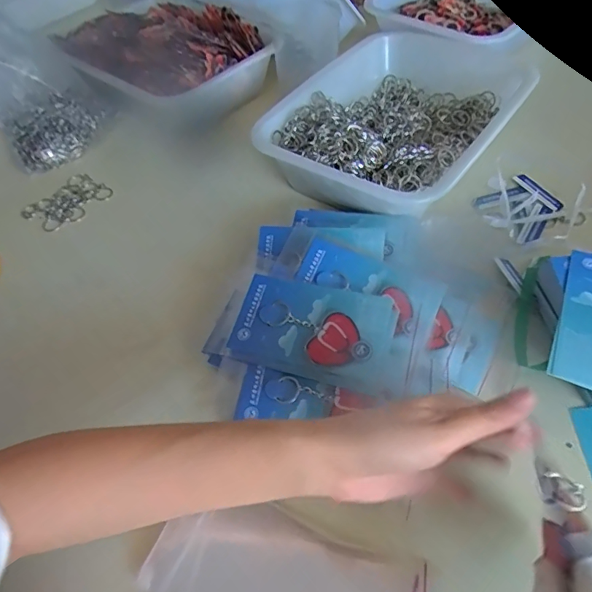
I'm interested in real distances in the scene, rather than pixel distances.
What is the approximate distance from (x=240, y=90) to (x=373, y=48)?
19.9 cm

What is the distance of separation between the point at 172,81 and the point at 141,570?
57.9 cm

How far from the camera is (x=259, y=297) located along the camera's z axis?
448 millimetres

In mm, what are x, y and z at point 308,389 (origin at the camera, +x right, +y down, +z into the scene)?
(11, 81, 409)

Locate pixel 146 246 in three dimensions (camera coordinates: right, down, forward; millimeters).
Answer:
(-218, -71, 691)

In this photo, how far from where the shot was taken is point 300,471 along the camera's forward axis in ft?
0.873

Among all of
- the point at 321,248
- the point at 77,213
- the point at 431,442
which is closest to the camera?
the point at 431,442

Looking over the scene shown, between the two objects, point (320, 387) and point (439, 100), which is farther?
point (439, 100)

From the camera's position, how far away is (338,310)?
42.9cm

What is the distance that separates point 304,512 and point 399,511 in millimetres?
74

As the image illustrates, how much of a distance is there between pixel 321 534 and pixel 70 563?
0.598 ft

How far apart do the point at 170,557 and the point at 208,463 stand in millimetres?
137

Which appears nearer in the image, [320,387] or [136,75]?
[320,387]

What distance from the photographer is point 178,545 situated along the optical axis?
364 mm

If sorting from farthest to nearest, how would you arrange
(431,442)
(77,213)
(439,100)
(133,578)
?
(439,100), (77,213), (133,578), (431,442)

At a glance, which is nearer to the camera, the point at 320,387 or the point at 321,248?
the point at 320,387

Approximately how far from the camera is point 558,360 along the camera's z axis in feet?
1.212

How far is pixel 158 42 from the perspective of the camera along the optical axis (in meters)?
0.682

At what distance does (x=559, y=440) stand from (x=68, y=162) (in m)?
0.676

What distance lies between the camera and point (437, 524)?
348 millimetres

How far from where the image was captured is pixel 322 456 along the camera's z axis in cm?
26.0

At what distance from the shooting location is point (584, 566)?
0.746 feet

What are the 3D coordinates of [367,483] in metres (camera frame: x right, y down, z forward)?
(0.041, 0.106, 0.271)
